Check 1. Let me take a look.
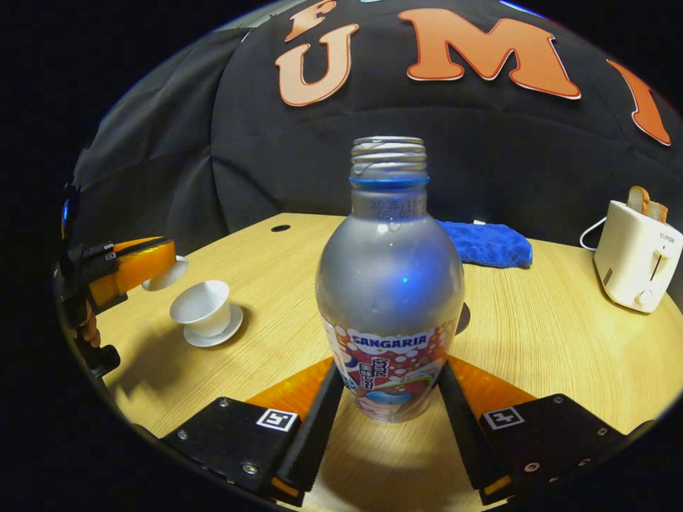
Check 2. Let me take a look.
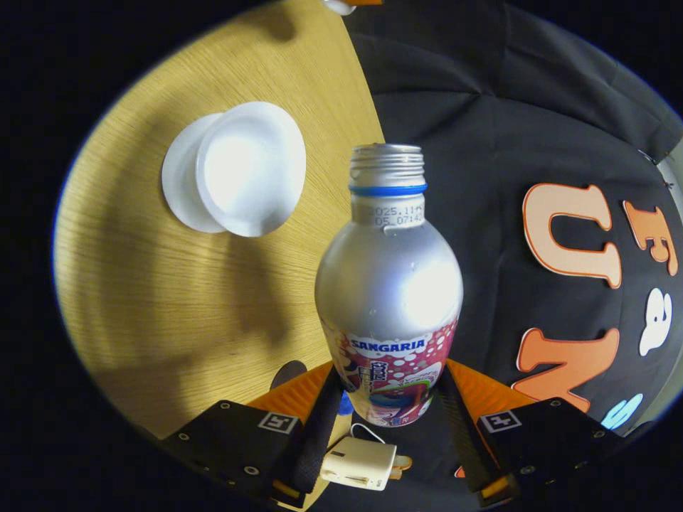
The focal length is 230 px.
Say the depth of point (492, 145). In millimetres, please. About 401 millimeters.
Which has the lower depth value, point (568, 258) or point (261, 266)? Point (261, 266).
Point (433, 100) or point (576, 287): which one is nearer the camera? Point (576, 287).
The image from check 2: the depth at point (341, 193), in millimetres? About 339 millimeters.
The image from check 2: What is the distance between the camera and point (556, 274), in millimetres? About 298 millimeters.
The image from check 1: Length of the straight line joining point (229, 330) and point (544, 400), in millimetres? About 263 millimeters.
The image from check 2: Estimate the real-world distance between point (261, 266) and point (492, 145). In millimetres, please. About 568 millimeters.
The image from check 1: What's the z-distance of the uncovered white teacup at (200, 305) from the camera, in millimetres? About 221 millimeters.
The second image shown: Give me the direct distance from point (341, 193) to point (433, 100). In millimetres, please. About 393 millimeters.
